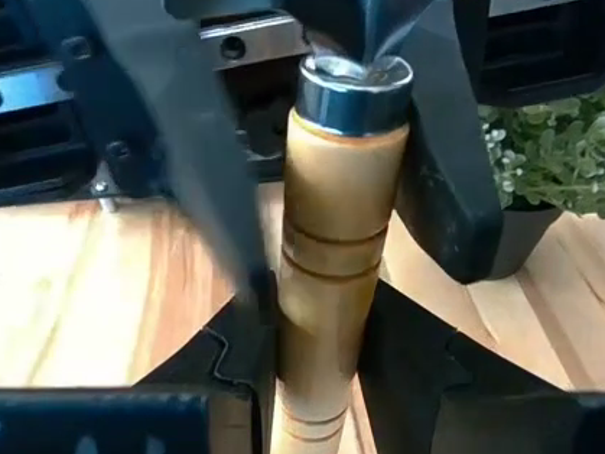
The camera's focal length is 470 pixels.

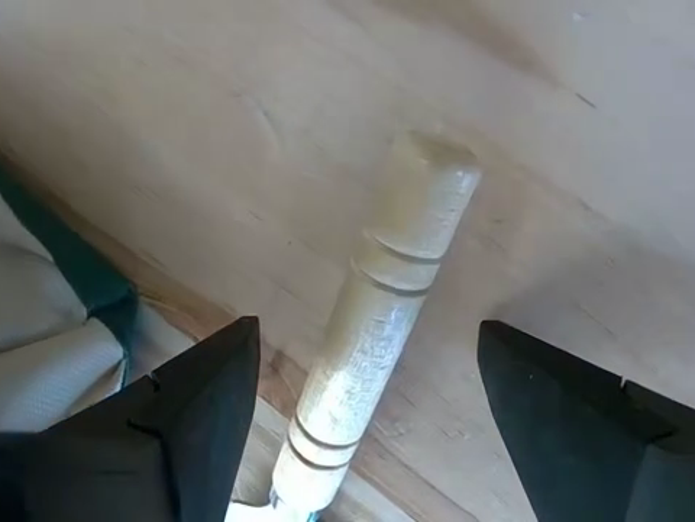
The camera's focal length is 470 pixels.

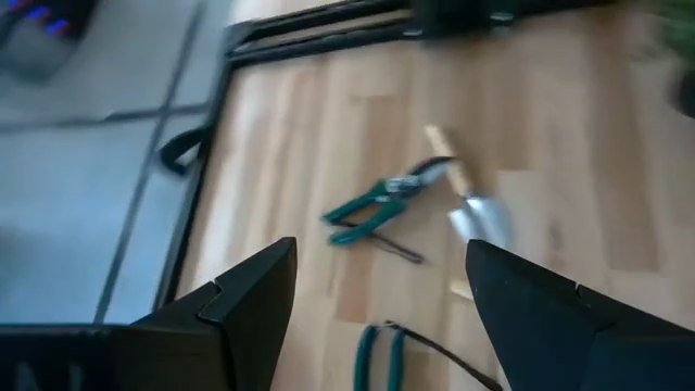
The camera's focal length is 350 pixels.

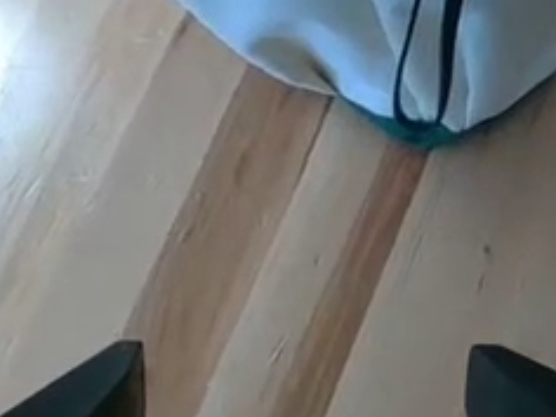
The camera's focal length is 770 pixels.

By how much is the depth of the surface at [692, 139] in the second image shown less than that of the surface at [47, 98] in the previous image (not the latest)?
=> 263.3 cm
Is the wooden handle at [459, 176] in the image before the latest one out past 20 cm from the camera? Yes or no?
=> yes
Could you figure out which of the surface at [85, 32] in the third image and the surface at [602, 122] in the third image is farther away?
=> the surface at [85, 32] in the third image
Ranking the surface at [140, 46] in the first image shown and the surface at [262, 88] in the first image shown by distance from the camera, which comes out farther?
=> the surface at [262, 88] in the first image shown
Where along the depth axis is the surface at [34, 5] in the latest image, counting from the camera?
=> 39.5 cm
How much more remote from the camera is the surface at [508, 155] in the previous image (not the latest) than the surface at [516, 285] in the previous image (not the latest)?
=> 30.5 cm
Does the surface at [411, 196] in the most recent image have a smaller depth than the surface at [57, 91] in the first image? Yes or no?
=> no
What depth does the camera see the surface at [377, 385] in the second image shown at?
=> 10.4 cm
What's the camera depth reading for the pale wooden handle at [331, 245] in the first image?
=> 7.7 cm
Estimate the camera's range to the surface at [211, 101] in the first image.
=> 7.7 cm
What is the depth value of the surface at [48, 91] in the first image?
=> 11.3 cm
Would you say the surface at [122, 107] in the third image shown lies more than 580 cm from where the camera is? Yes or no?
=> no
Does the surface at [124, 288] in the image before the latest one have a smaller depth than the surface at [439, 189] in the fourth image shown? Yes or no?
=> no
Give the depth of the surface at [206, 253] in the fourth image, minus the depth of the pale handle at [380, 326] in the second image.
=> 20.2 cm
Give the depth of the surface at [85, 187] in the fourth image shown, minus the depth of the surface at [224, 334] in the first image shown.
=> 25.8 cm
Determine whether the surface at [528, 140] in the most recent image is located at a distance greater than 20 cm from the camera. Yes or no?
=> yes
